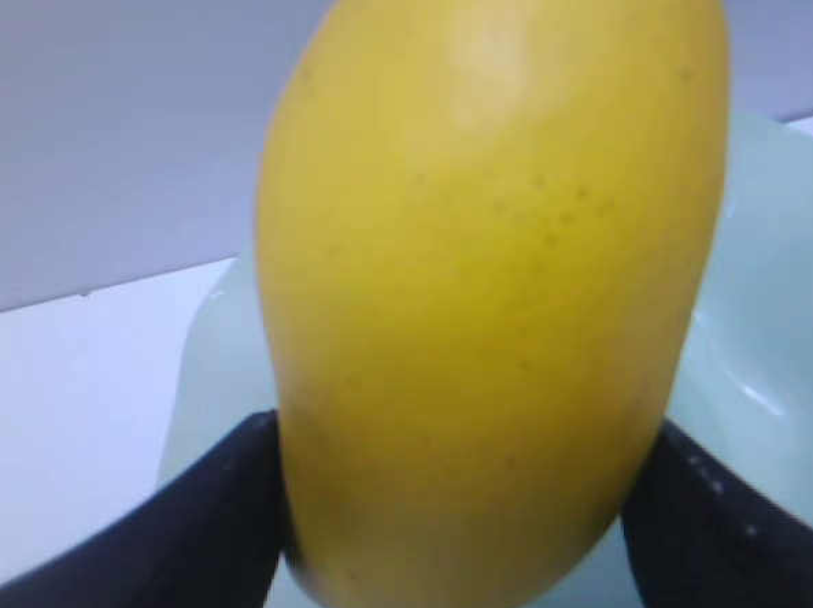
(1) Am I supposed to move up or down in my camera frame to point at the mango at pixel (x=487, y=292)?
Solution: up
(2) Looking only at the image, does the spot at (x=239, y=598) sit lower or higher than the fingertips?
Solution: lower
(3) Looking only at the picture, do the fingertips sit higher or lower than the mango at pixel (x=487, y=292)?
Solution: lower
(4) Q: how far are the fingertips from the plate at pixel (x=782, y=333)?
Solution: 13.6 cm
